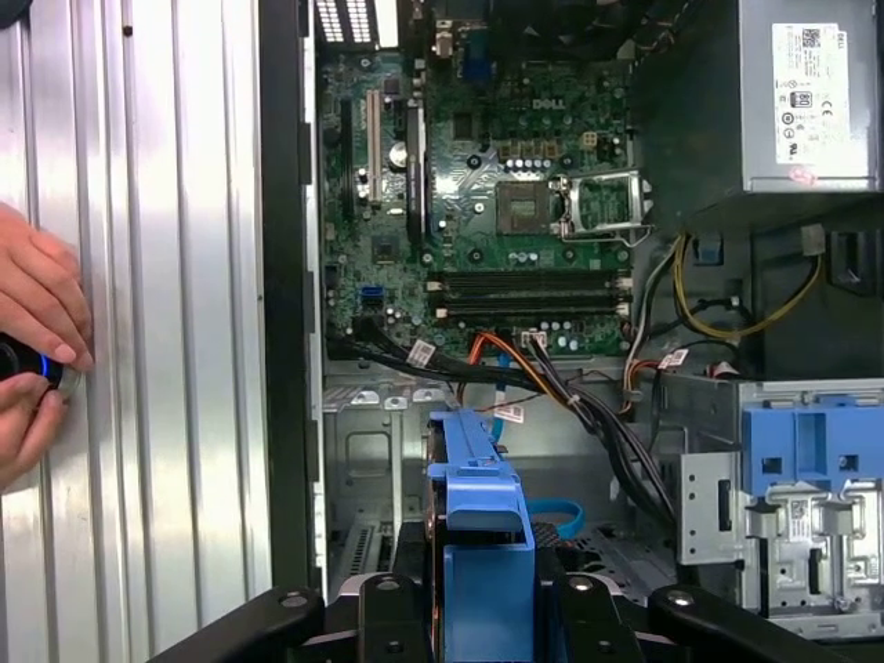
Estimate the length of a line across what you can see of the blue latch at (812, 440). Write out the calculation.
Actual span ≈ 4.3 cm
Edges: (811, 406), (815, 486)
Span in pixels = √((815 − 811)² + (486 − 406)²) = 80 px
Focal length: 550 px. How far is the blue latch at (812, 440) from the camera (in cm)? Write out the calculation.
Depth = focal length × actual span / span in pixels = 550 × 4.3 / 80 = 29.6 cm
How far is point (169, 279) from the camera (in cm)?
44.4
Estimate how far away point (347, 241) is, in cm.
42.9
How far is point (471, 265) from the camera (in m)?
0.434
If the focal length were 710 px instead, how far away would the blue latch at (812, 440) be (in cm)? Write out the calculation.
Depth = focal length × actual span / span in pixels = 710 × 4.3 / 80 = 38.2 cm
